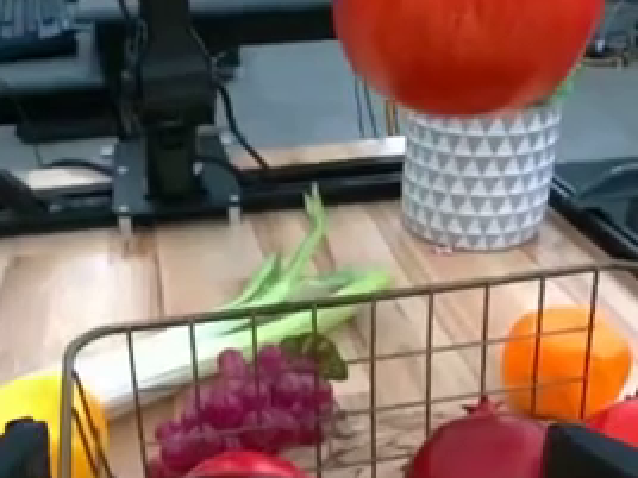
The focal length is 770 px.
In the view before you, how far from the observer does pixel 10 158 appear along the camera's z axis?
964mm

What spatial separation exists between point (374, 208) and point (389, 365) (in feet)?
0.88

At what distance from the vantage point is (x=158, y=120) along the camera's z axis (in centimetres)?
72.5

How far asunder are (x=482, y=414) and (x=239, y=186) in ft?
1.50

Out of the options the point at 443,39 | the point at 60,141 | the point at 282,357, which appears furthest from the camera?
the point at 60,141

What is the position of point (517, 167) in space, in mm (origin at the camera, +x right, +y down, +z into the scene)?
(162, -57, 672)

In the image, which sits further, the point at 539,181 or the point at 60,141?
the point at 60,141

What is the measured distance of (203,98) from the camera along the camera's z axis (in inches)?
28.07

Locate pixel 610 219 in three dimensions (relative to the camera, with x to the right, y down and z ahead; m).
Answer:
(0.254, -0.015, 0.716)

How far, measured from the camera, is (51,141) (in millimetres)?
1023

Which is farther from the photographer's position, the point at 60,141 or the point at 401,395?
the point at 60,141

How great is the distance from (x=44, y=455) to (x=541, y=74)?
171mm

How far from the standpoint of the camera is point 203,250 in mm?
697

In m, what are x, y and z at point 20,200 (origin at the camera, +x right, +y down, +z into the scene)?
(-0.287, -0.037, 0.720)

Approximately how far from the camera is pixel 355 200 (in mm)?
793

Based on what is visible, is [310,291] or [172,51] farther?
[172,51]

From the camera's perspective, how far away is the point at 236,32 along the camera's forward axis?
105.5 cm

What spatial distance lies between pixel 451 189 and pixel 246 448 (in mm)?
347

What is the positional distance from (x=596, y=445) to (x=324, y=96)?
366.2 centimetres

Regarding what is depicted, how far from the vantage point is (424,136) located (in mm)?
687

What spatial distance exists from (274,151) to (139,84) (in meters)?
0.23

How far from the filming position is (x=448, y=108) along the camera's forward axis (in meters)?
0.23

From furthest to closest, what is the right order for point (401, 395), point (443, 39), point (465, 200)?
point (465, 200), point (401, 395), point (443, 39)
